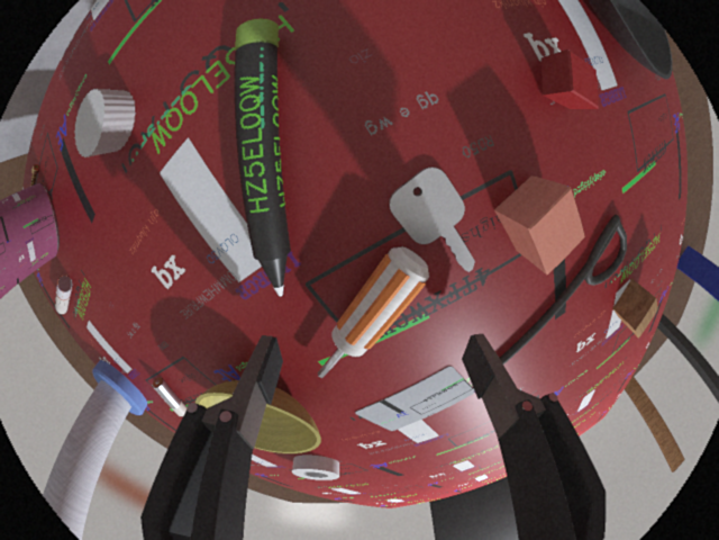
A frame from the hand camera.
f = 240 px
For the bowl located at [274, 422] versus the marker located at [261, 146], the deeper object is the bowl.
Going straight from the key located at [431, 212] to the surface at [167, 374] covers 24.4 cm.
Looking through the camera, the screwdriver located at [378, 304] is about 9.6 cm away.
The key located at [431, 212] sits 9.6 cm from the camera.
A straight line from the screwdriver located at [378, 304] to the surface at [509, 231] would be 7.1 cm long.
Seen from the camera, the block located at [542, 222] lies at a depth of 7.2 cm.
Checking the card located at [419, 399] against the surface at [233, 178], the one with less depth is the surface at [233, 178].
Seen from the camera, the surface at [366, 482] lies at a depth of 29.8 cm.
